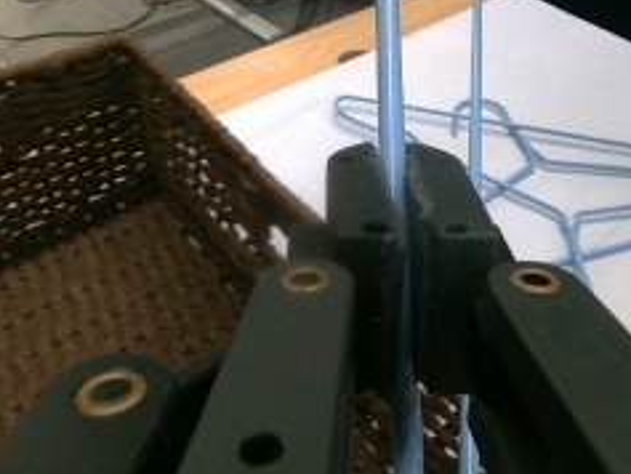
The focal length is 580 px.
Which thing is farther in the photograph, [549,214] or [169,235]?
[549,214]

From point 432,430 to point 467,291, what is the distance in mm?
183

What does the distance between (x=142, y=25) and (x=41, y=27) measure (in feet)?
1.053

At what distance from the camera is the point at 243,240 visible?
0.330 m

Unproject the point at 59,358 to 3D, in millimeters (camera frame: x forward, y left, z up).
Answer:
(336, 145, -69)

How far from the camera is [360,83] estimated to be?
545mm

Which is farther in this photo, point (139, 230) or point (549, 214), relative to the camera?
point (549, 214)

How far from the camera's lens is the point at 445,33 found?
2.028 feet

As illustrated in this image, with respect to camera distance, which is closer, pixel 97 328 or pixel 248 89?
pixel 97 328

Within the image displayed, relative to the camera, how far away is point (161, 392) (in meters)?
0.064

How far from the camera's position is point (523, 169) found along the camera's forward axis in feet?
1.524

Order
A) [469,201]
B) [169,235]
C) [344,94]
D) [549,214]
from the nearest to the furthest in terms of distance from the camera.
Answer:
1. [469,201]
2. [169,235]
3. [549,214]
4. [344,94]

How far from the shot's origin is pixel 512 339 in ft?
0.231

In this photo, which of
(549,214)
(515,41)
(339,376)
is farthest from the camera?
(515,41)

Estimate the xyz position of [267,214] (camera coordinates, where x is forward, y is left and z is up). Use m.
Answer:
(0.297, 0.024, 0.011)

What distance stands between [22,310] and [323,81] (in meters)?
0.326

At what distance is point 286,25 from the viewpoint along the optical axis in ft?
6.689

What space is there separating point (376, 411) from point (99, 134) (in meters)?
0.252

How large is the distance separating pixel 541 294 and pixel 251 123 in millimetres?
443

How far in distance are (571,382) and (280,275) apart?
0.132 feet

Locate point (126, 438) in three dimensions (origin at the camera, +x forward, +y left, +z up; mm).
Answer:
(58, 19, -20)

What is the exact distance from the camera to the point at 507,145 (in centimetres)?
49.0

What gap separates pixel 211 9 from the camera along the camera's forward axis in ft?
6.907
